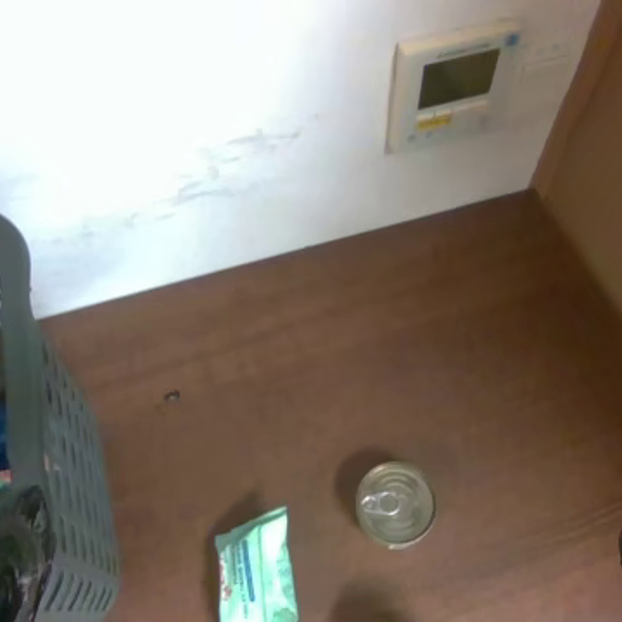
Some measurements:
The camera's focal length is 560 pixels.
From the image, the width of the can is estimated at 0.07 m.
From the can at 398,508 to the pale green wipes pack at 254,564 it is 0.14 m.
